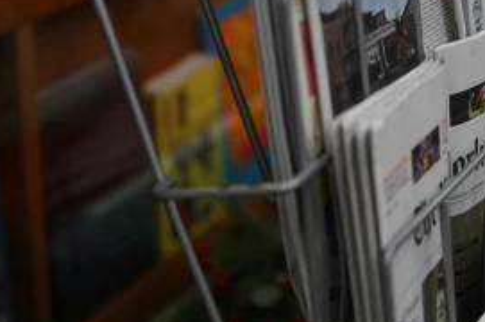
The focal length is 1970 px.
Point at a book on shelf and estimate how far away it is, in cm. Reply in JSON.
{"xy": [92, 192], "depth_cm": 192.2}
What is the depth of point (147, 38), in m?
2.04
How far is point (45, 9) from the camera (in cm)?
180.8
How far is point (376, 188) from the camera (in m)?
1.00
